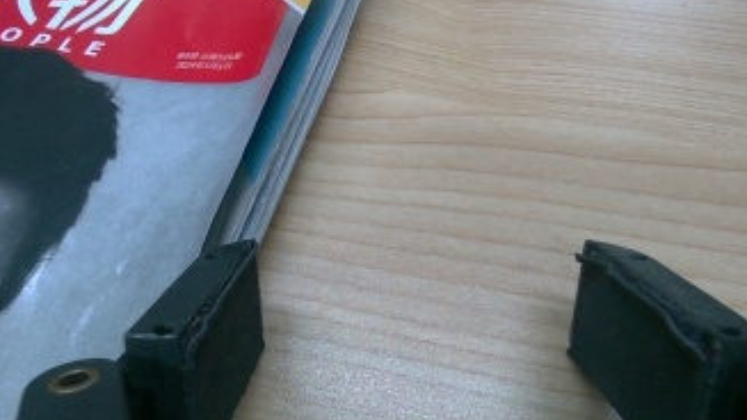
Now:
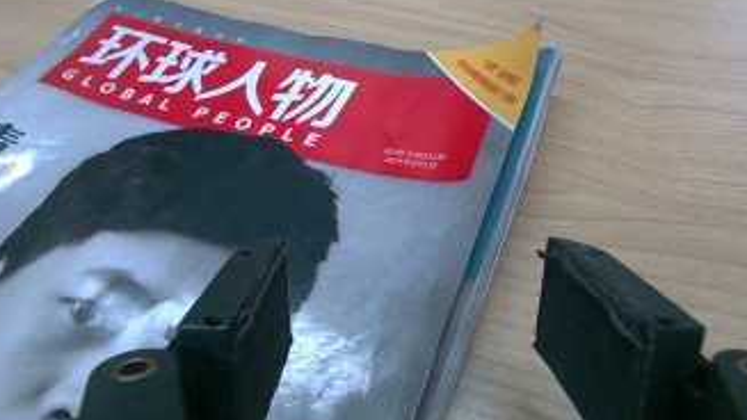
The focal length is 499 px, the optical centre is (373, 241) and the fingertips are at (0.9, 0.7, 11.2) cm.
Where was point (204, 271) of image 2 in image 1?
out of view
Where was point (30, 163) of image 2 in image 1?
out of view
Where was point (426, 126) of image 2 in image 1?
[224, 26]
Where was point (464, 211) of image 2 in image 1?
[251, 108]
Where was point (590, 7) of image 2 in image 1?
out of view
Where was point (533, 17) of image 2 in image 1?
out of view
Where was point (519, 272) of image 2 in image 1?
[325, 177]
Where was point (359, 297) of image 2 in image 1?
[134, 216]
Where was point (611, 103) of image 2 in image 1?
out of view
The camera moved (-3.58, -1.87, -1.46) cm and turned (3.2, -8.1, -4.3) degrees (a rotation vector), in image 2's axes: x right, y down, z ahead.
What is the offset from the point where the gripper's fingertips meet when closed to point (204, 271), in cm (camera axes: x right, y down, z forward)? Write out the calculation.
Match in image 1: out of view, so can't triangulate
Estimated depth ~ 14.9 cm
Right of the camera = (x - centre x) * depth / focal length = (204 - 373) * 14.9 / 499 = -5.0 cm
Down from the camera = (y - centre y) * depth / focal length = (271 - 241) * 14.9 / 499 = 0.9 cm
From the fingertips = (right, down, depth) - fingertips = (-5.0, 0.9, 14.9) - (0.9, 0.7, 11.2) = (-5.9, 0.2, 3.7) cm
Is that point where the fingertips would close? no
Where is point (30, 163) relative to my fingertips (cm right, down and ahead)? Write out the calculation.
Match in image 1: out of view, so can't triangulate
Estimated depth ~ 18.2 cm
Right of the camera ~ -12.7 cm
Down from the camera ~ -2.9 cm
From the fingertips = (right, down, depth) - fingertips = (-12.7, -2.9, 18.2) - (0.9, 0.7, 11.2) = (-13.6, -3.6, 7.0) cm
Is that point where the fingertips would close? no
